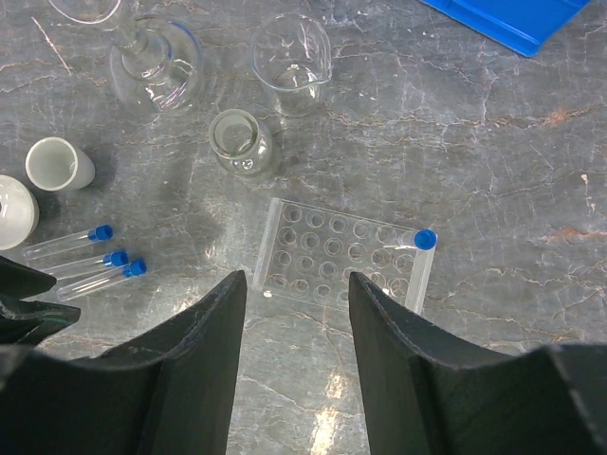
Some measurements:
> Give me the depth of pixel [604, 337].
30.6 centimeters from the camera.
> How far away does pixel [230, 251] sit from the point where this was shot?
It's 32.8 centimeters away.
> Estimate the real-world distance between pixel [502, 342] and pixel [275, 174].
Just about 24.1 centimeters.
